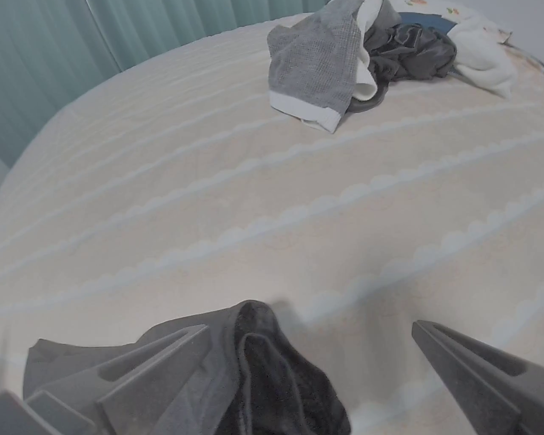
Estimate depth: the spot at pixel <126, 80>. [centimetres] Approx. 71.8 cm.
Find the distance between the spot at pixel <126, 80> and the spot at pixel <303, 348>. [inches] Approx. 41.5 in.
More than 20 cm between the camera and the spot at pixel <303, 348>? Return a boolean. False
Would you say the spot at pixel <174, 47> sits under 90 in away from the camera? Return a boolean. True
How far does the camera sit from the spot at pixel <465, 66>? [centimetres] Approx. 24.0 cm.
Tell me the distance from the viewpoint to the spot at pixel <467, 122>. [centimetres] Approx. 20.7 cm.
